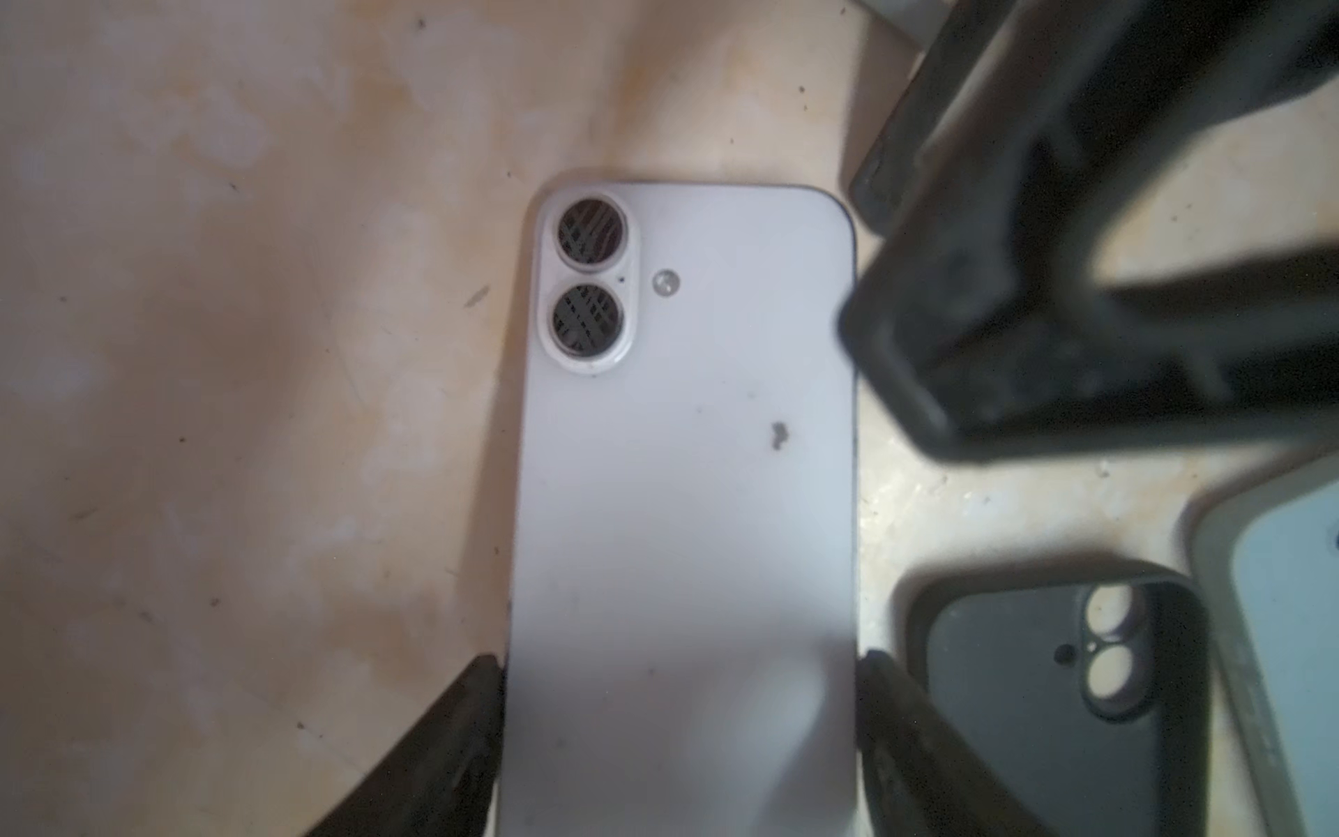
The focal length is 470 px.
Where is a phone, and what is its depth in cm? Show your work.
Location: (681, 655)
Endpoints: (517, 509), (853, 509)
Apparent size = 853 − 517 = 336 px
True size ≈ 6.9 cm
Depth = focal length × true size ÷ apparent size = 470 × 6.9 ÷ 336 = 9.7 cm
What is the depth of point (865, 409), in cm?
12.0
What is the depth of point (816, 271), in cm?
10.1
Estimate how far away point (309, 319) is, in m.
0.108
